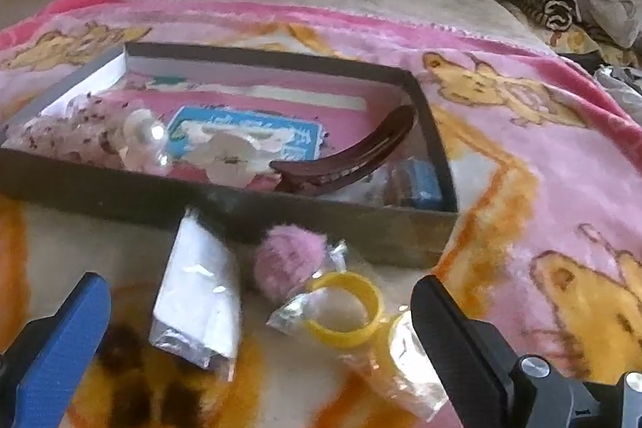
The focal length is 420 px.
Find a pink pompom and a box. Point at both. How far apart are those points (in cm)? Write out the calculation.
Pink pompom: at (292, 254), depth: about 18.1 cm
Box: at (389, 236), depth: about 20.4 cm
Gap across the image: about 5.2 cm
Depth gap = 20.4 - 18.1 = 2.3 cm
Distance = sqrt(gap across the image^2 + depth gap^2) = sqrt(5.2^2 + 2.3^2) = 5.7 cm
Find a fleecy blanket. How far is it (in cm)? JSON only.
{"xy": [595, 245], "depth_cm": 21.5}
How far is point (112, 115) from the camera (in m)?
0.270
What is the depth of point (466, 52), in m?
0.524
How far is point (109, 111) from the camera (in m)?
0.287
